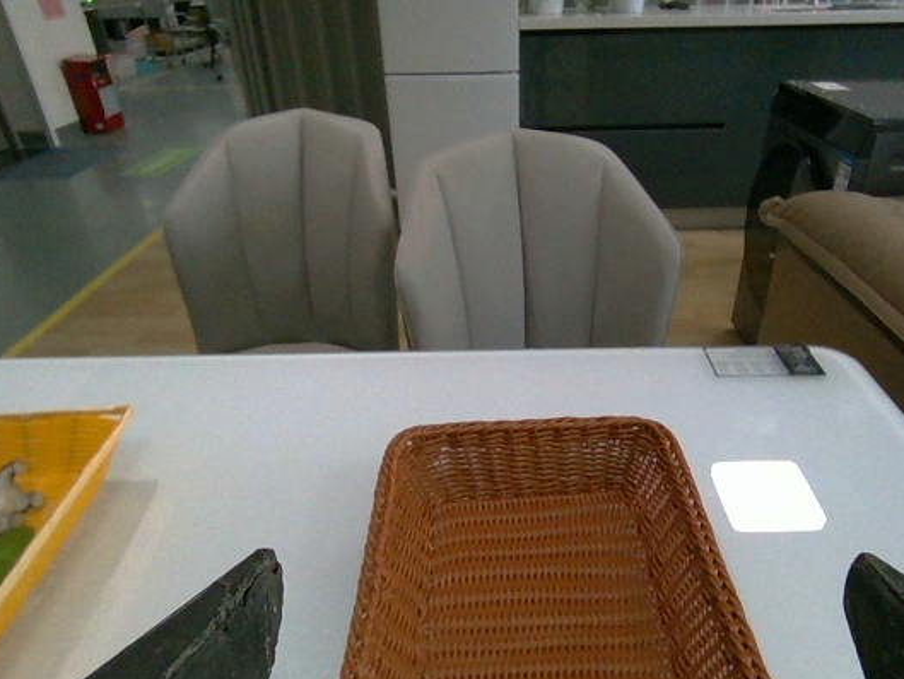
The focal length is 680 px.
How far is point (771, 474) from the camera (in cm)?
65.5
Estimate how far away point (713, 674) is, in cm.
42.4
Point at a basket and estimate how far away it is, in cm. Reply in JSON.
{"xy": [554, 662], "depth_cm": 46.4}
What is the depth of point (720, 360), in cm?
84.8
